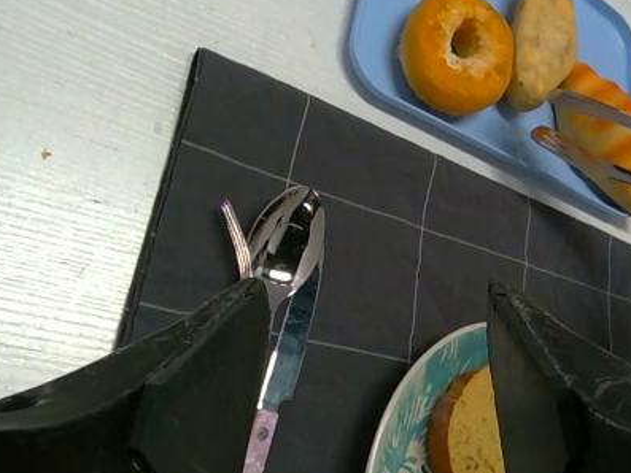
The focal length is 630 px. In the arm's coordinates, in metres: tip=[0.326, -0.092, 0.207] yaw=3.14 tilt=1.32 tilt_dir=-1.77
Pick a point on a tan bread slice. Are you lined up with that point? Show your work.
Tan bread slice: at (464, 446)
Spot straight below the gripper: (143, 373)
Gap right in the image ~ 0.169 m
Gap up in the image ~ -0.030 m
Image right, in the arm's axes = (cos(yaw), sin(yaw)) = (cos(3.14), sin(3.14)) = (-1.000, 0.002)
Image up, in the arm's axes = (-sin(yaw), cos(yaw)) = (-0.002, -1.000)
Move = gap right * image right + gap up * image up = 0.169 * (-1.000, 0.002) + (-0.030) * (-0.002, -1.000) = (-0.169, 0.030) m
New position = tip + move = (0.326, -0.092) + (-0.169, 0.030) = (0.157, -0.062) m
Distance to move = sqrt((-0.169)**2 + 0.030**2) = 0.172 m
Lined up (within 0.02 m)? 0.172 >= 0.02, so no
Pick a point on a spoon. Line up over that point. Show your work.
Spoon: at (288, 232)
Spot straight below the gripper: (143, 373)
Gap right in the image ~ 0.057 m
Gap up in the image ~ 0.075 m
Image right, in the arm's axes = (cos(yaw), sin(yaw)) = (cos(3.14), sin(3.14)) = (-1.000, 0.002)
Image up, in the arm's axes = (-sin(yaw), cos(yaw)) = (-0.002, -1.000)
Move = gap right * image right + gap up * image up = 0.057 * (-1.000, 0.002) + 0.075 * (-0.002, -1.000) = (-0.057, -0.075) m
New position = tip + move = (0.326, -0.092) + (-0.057, -0.075) = (0.269, -0.167) m
Distance to move = sqrt((-0.057)**2 + (-0.075)**2) = 0.094 m
Lined up already (within 0.02 m)? 0.094 >= 0.02, so no
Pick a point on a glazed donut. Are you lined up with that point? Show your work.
Glazed donut: at (453, 42)
Spot straight below the gripper: (143, 373)
Gap right in the image ~ 0.168 m
Gap up in the image ~ 0.240 m
Image right, in the arm's axes = (cos(yaw), sin(yaw)) = (cos(3.14), sin(3.14)) = (-1.000, 0.002)
Image up, in the arm's axes = (-sin(yaw), cos(yaw)) = (-0.002, -1.000)
Move = gap right * image right + gap up * image up = 0.168 * (-1.000, 0.002) + 0.240 * (-0.002, -1.000) = (-0.168, -0.240) m
New position = tip + move = (0.326, -0.092) + (-0.168, -0.240) = (0.158, -0.332) m
Distance to move = sqrt((-0.168)**2 + (-0.240)**2) = 0.293 m
Lined up (within 0.02 m)? 0.293 >= 0.02, so no
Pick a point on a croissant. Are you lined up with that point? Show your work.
Croissant: at (617, 145)
Spot straight below the gripper: (143, 373)
Gap right in the image ~ 0.322 m
Gap up in the image ~ 0.199 m
Image right, in the arm's axes = (cos(yaw), sin(yaw)) = (cos(3.14), sin(3.14)) = (-1.000, 0.002)
Image up, in the arm's axes = (-sin(yaw), cos(yaw)) = (-0.002, -1.000)
Move = gap right * image right + gap up * image up = 0.322 * (-1.000, 0.002) + 0.199 * (-0.002, -1.000) = (-0.322, -0.198) m
New position = tip + move = (0.326, -0.092) + (-0.322, -0.198) = (0.004, -0.290) m
Distance to move = sqrt((-0.322)**2 + (-0.198)**2) = 0.378 m
Lined up (within 0.02 m)? 0.378 >= 0.02, so no
